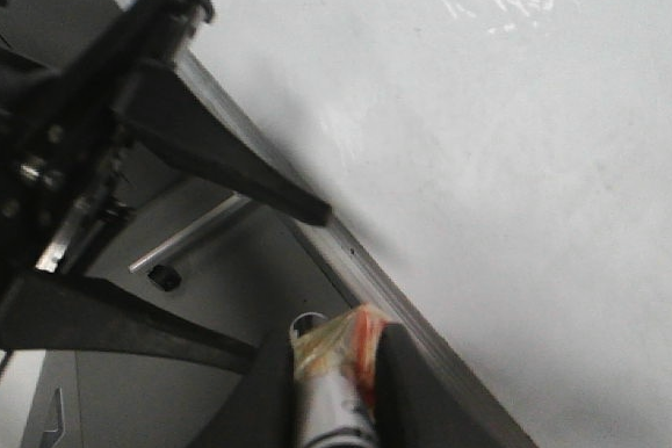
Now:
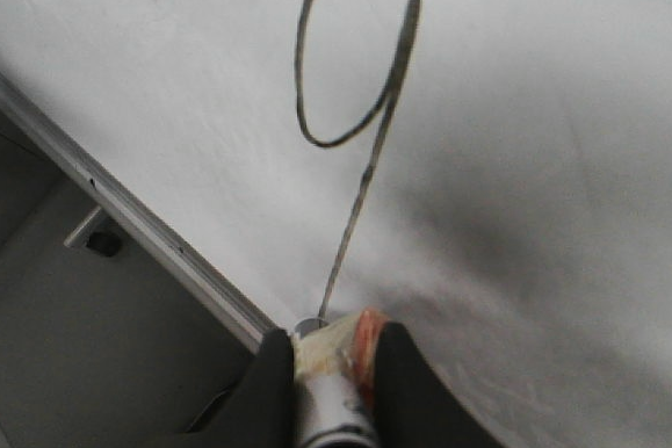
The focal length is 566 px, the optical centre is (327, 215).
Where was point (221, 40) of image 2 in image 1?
[466, 67]
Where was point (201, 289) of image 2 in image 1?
[363, 290]
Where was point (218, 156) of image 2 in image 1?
[426, 167]
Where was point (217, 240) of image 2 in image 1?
[395, 246]
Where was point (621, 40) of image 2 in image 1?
out of view
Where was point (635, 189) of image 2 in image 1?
out of view
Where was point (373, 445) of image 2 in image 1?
on the gripper
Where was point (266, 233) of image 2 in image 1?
[455, 243]
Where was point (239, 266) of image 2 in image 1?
[412, 272]
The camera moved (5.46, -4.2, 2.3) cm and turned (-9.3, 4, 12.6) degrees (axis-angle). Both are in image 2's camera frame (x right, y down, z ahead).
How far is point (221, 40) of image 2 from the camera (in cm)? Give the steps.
Match in image 1: (466, 67)
Lens distortion: small
Without the rotation = (466, 67) rotated by (9.3, -4, -12.6) degrees = (385, -58)
Shift in x = 385 - 221 = 164 px
Pixels from centre = 385 - 327 = 58 px
Depth = (focal length · move right - pixels from centre · move ahead) / shift = (566 · 5.46 - 58 · 2.3) / 164 = (3090.36 - 133.4) / 164 = 2956.96 / 164 = 18.0 cm
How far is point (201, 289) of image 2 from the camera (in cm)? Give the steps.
Match in image 1: (363, 290)
Lens distortion: small
Without the rotation = (363, 290) rotated by (9.3, -4, -12.6) degrees = (329, 193)
Shift in x = 329 - 201 = 128 px
Pixels from centre = 329 - 327 = 2 px
Depth = (focal length · move right - pixels from centre · move ahead) / shift = (566 · 5.46 - 2 · 2.3) / 128 = (3090.36 - 4.6) / 128 = 3085.76 / 128 = 24.1 cm
